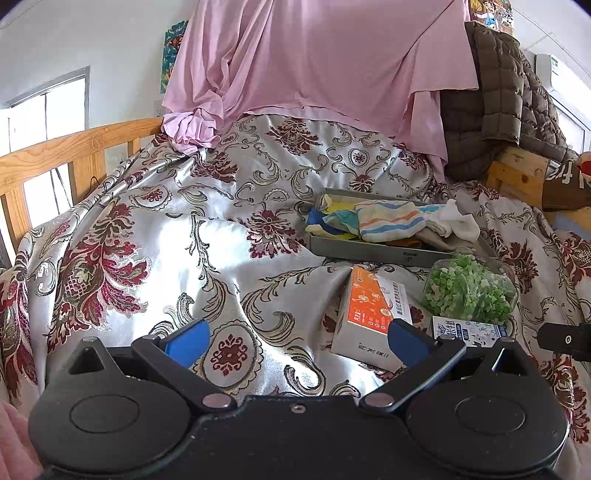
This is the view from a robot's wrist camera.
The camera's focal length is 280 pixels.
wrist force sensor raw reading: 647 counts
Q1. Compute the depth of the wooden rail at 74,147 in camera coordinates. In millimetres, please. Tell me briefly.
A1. In this image, the depth of the wooden rail at 74,147 is roughly 370 mm.

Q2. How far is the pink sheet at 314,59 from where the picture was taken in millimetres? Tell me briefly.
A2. The camera is separated from the pink sheet at 314,59 by 920 mm.

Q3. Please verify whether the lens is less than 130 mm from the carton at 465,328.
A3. no

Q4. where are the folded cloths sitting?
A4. in the shallow grey tray

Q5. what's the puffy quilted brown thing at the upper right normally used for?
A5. keeping warm

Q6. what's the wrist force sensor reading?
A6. The wrist force sensor reads 647 counts.

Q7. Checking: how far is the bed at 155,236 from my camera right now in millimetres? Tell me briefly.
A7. Relative to the camera, the bed at 155,236 sits at a depth of 283 mm.

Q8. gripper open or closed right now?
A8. open

